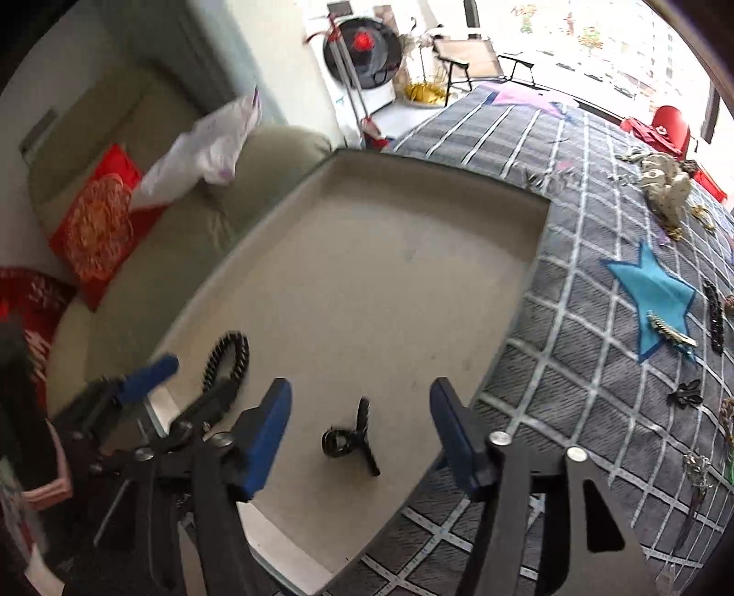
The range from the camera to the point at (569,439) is 0.118 metres.
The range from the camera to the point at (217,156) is 0.386 metres.
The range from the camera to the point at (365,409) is 0.147 metres.
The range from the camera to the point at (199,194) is 0.518 metres.
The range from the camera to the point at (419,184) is 0.222 metres.
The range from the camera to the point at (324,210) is 0.248 metres.
